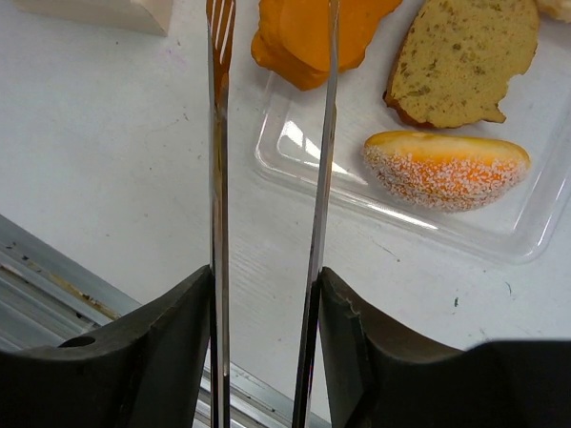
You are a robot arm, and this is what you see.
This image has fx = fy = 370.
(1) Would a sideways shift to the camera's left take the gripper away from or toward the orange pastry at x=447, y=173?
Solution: away from
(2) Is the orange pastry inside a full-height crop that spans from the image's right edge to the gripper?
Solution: yes
